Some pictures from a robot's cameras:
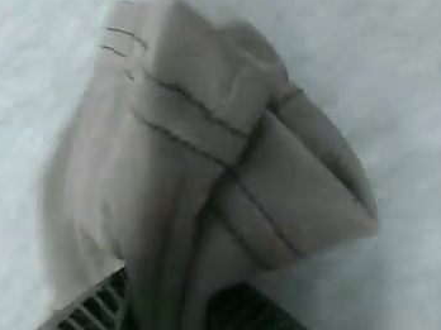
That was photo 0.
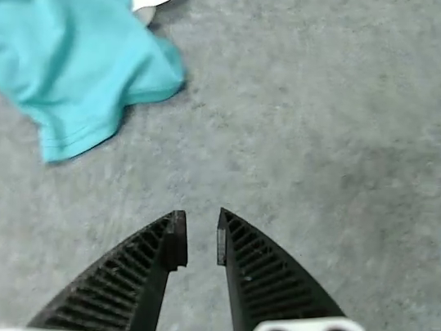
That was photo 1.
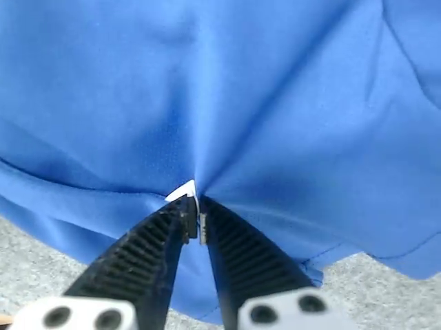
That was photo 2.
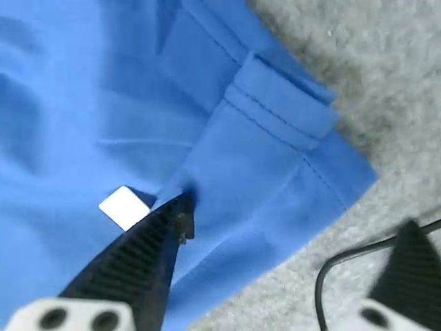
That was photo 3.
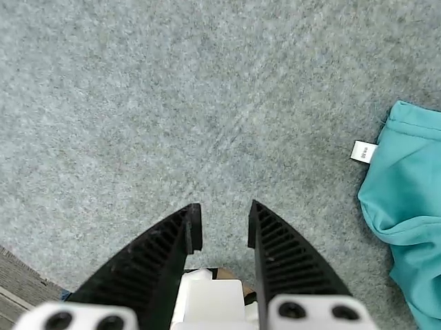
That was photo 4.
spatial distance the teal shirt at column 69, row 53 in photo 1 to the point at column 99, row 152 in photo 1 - 3 inches
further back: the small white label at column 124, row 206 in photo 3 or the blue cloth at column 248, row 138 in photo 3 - the small white label
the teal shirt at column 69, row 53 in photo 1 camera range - 12 inches
